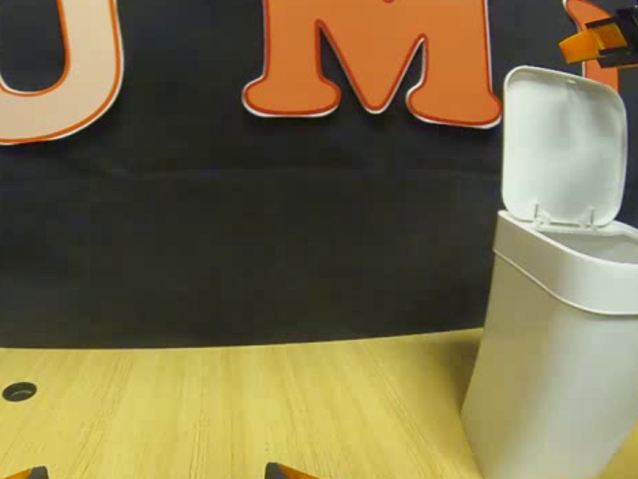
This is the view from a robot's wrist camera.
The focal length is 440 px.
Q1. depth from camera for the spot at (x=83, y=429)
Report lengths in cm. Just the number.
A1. 42.1

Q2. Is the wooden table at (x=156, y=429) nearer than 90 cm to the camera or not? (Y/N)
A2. Y

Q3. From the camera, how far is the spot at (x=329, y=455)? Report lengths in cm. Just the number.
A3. 44.8

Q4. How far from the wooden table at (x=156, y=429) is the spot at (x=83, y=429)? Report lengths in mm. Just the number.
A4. 91

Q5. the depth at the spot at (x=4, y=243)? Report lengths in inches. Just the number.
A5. 18.0

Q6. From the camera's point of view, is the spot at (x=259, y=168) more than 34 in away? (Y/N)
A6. N

